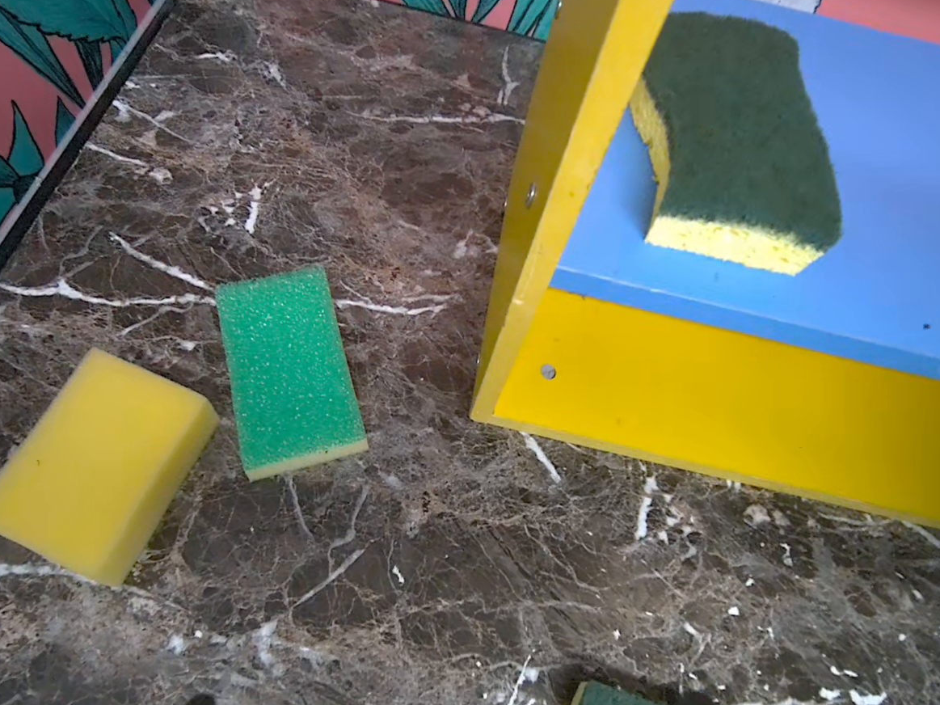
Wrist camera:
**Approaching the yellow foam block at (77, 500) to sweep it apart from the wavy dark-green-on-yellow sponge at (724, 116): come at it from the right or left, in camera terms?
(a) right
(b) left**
a

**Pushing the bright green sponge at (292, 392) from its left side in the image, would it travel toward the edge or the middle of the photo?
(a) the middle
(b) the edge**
a

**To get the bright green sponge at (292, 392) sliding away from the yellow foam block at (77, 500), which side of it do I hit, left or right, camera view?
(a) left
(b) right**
a

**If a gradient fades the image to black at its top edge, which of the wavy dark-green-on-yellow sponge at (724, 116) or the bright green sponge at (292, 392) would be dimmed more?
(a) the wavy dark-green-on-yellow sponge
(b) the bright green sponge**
a

